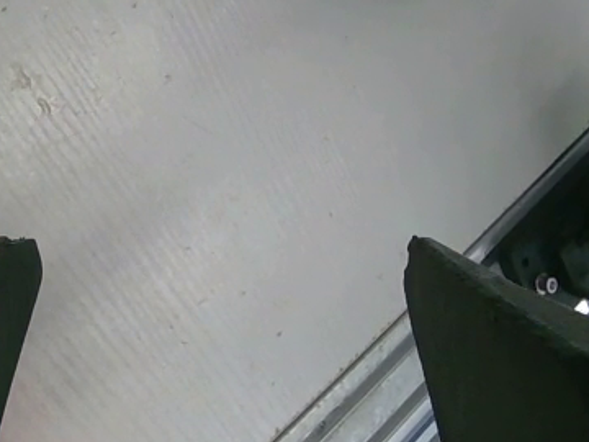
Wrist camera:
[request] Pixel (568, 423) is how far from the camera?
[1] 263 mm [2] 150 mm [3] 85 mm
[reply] 3
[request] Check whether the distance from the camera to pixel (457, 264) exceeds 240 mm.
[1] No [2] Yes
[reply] 1
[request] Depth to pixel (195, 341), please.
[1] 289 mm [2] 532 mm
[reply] 1
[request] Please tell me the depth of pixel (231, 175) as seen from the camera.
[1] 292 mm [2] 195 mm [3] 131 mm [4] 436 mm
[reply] 1
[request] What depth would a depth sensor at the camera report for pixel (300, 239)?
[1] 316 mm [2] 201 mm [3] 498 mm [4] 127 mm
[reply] 1
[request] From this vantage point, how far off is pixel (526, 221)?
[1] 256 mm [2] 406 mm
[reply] 2
